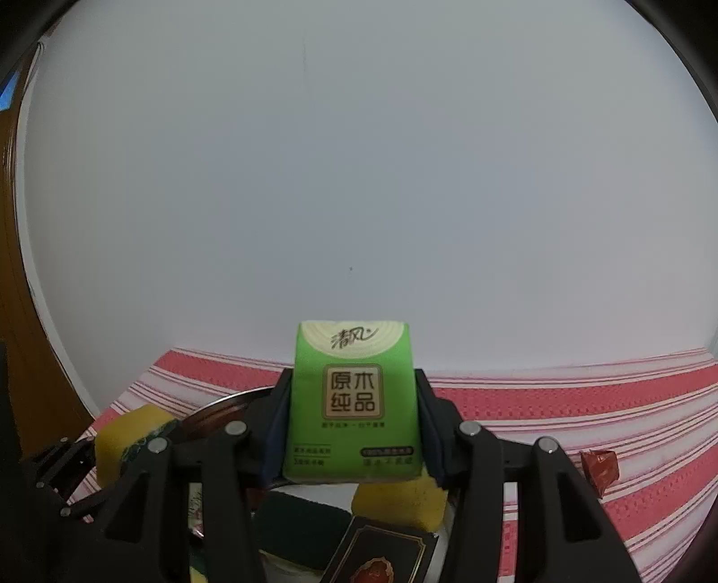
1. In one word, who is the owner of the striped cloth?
Unknown.
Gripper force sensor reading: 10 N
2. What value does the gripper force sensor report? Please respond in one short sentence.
The gripper force sensor reports 10 N.
3. What depth would a depth sensor at the camera report for the green tissue pack at column 352, row 404? Round it. Tell me briefly.
Depth: 4 inches.
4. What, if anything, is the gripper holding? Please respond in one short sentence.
The gripper is holding a small rectangular pack with Chinese lettering on it.
5. Say how far the spot at pixel column 474, row 263 is from the green tissue pack at column 352, row 404. Round it. Tell me briefly.
About 11 inches apart.
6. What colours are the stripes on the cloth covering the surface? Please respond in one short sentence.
The stripes on the cloth are red and white.
7. Going by depth from the camera, is the spot at pixel column 353, row 437 the nearer one relative to the spot at pixel column 341, row 192?
Yes
8. How far from the camera would you say the spot at pixel column 462, row 113 is? Round it. Tell me briefly.
Close to 9 inches.
